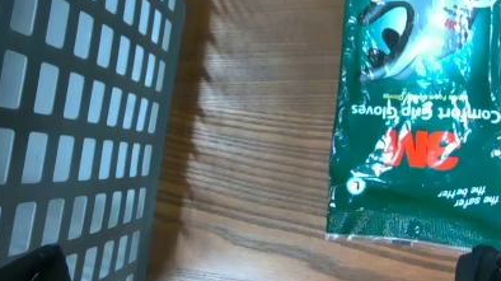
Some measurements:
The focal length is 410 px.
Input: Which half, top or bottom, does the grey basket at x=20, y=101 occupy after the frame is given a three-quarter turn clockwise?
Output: bottom
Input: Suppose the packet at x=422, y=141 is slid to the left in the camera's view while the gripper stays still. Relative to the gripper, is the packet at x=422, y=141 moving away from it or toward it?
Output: toward it
